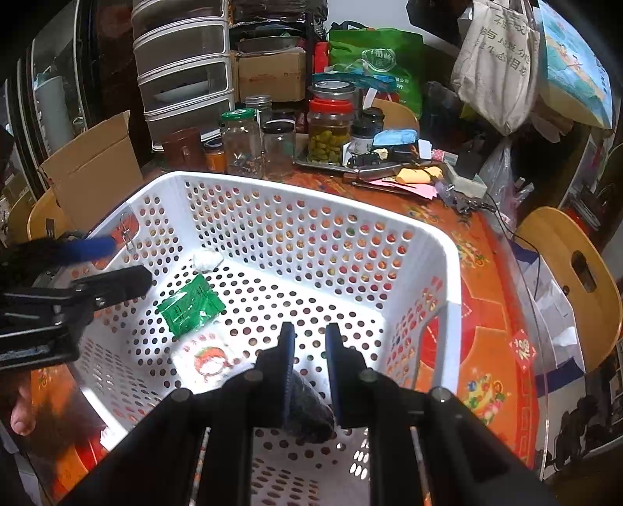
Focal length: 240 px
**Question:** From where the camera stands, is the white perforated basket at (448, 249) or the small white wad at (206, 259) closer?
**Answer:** the white perforated basket

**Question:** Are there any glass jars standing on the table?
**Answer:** Yes, several glass jars stand toward the back of the table.

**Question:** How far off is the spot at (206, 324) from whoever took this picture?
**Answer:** 22.7 cm

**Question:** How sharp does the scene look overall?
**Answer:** Mostly sharp and clear

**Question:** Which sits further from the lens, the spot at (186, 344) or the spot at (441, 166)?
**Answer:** the spot at (441, 166)

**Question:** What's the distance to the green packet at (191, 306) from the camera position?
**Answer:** 23.5 cm

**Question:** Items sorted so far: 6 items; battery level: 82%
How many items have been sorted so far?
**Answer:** So far, 6 items have been sorted.

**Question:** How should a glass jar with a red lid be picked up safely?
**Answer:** Grip it gently but firmly around its body and keep it upright, since glass can break.

